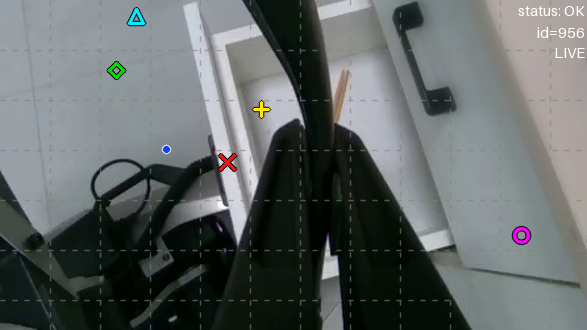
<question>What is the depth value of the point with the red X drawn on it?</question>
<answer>463mm.</answer>
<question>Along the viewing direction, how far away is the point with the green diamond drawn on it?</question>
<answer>1016mm.</answer>
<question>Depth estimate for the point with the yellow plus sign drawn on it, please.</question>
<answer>646mm.</answer>
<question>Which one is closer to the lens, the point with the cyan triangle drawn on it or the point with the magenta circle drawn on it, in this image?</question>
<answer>The point with the magenta circle drawn on it.</answer>
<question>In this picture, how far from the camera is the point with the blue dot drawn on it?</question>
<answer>971mm.</answer>
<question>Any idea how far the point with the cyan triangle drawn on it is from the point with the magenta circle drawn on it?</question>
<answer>996mm.</answer>
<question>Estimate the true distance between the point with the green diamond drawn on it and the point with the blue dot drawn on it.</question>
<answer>241mm.</answer>
